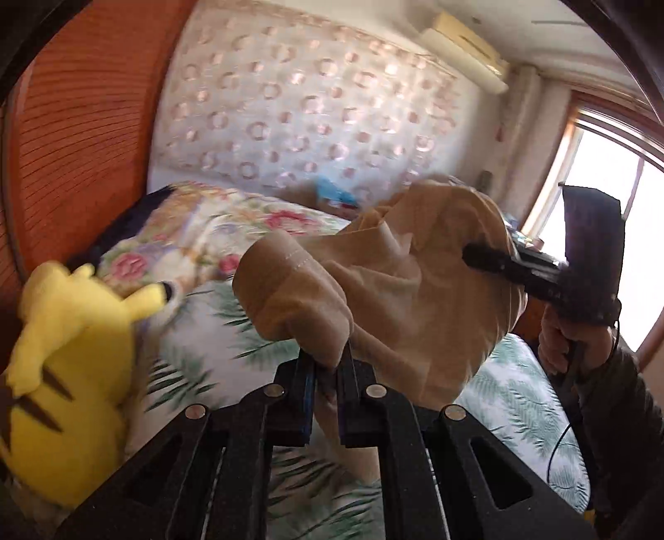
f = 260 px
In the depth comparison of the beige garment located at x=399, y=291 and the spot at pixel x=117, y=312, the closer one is the beige garment located at x=399, y=291.
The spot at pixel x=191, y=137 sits 1434 millimeters from the camera.
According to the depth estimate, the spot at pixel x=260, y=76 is 1271 millimeters from the camera.
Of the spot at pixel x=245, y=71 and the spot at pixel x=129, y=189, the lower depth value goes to the spot at pixel x=129, y=189.
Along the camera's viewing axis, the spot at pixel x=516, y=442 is 223 millimeters out.
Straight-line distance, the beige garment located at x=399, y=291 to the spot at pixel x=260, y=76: 1807 millimeters.
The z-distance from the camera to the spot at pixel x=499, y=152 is 1595 millimeters.
